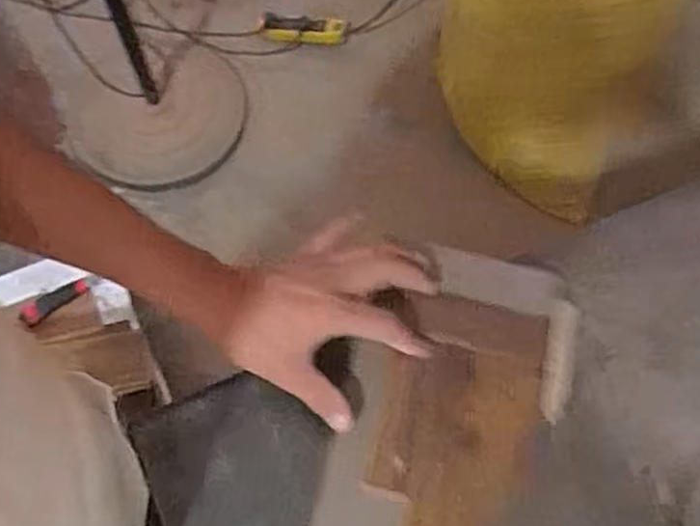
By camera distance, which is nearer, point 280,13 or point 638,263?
point 638,263

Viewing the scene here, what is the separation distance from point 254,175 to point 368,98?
0.32 meters

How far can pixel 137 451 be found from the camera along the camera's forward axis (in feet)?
1.74

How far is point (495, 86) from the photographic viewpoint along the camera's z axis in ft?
4.88

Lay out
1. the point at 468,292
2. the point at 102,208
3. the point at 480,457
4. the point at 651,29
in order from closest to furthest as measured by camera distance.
the point at 102,208 < the point at 480,457 < the point at 468,292 < the point at 651,29

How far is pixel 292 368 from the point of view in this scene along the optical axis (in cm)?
49.2

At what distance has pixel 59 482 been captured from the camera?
359mm

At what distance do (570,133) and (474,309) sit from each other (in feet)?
3.56

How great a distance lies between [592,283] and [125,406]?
36.9 centimetres

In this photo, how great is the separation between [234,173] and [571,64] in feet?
2.51

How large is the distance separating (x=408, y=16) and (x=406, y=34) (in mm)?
38

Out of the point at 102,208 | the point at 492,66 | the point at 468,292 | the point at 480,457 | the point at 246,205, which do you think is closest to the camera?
the point at 102,208

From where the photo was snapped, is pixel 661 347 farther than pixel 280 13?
No

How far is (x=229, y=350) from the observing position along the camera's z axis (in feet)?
1.61

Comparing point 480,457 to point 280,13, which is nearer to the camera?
point 480,457

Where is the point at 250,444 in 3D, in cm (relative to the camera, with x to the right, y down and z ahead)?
(-7.2, 13.1, 53.2)

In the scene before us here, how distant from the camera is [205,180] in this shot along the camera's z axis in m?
1.69

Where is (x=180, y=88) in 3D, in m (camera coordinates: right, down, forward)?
(-0.379, -0.389, 1.666)

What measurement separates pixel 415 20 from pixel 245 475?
1352 millimetres

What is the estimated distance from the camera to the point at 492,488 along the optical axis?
0.50m

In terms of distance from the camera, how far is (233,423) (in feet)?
1.76

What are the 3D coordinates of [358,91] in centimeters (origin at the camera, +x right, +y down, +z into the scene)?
(1.9, -39.6, 171.8)

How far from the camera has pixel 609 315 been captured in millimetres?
581
